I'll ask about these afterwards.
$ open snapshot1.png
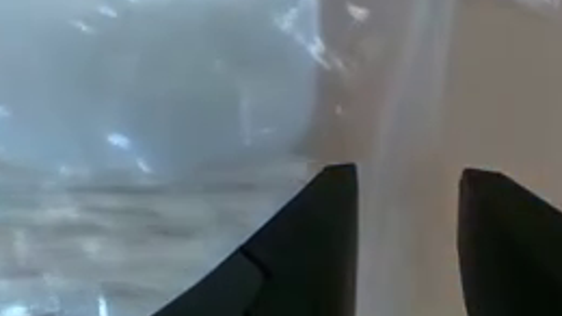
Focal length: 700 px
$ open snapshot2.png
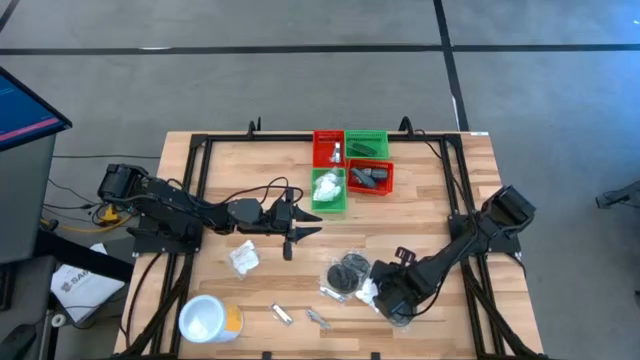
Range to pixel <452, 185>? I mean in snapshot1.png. From where the picture was taken, pixel <452, 185> is about 133 millimetres away.
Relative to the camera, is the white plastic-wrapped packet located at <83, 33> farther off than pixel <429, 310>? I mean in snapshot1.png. no
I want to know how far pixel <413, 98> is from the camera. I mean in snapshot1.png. From the lens, pixel <413, 98> is about 130 millimetres away.
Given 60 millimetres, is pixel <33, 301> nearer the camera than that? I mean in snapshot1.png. no
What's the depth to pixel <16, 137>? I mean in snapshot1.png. Relative to the camera, pixel <16, 137> sits at a depth of 106 millimetres.
